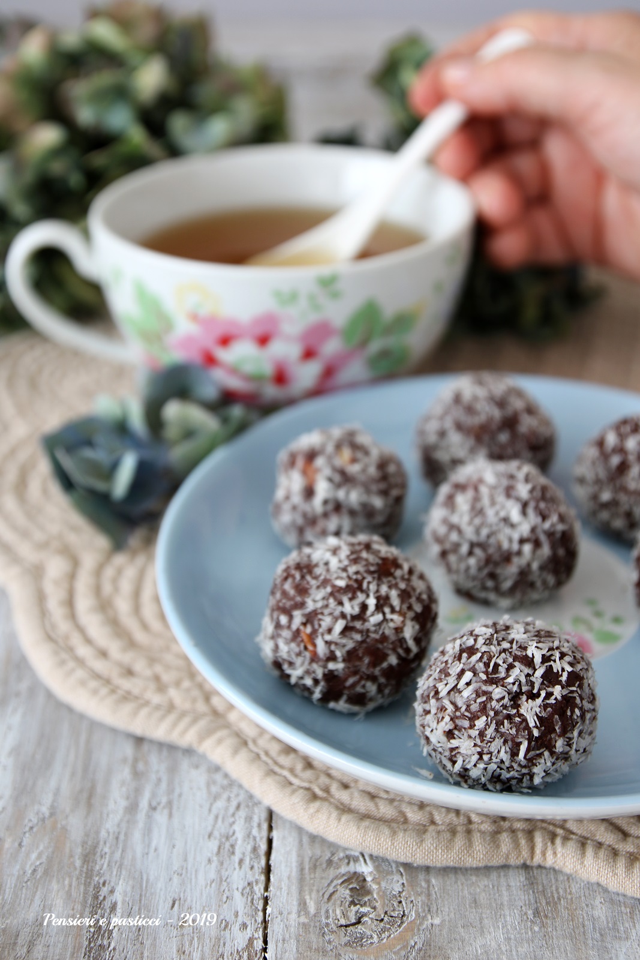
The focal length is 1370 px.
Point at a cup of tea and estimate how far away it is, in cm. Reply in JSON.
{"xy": [244, 305], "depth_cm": 34.9}
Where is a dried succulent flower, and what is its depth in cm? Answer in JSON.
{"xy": [142, 446], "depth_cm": 35.0}
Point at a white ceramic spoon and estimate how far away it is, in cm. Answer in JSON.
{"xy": [381, 195], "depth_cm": 38.6}
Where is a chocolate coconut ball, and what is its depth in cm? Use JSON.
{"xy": [508, 705], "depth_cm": 25.9}
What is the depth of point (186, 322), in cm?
35.6
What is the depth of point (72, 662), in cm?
30.4
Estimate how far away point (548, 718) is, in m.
0.26
